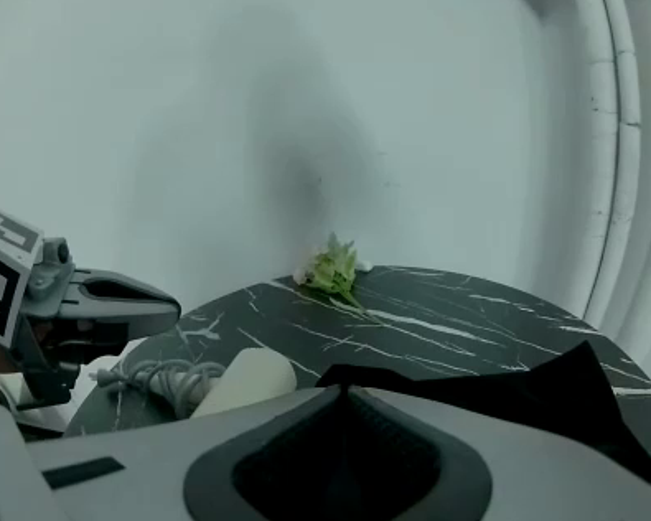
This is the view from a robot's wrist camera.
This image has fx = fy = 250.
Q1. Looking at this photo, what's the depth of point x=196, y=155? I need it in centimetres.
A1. 51.8 cm

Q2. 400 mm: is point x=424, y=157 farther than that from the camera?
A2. yes

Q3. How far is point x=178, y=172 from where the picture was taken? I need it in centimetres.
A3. 52.0 cm

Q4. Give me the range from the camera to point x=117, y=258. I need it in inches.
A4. 21.4 in

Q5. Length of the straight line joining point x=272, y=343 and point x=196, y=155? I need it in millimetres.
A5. 446 mm

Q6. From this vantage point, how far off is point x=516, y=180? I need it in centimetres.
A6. 62.3 cm

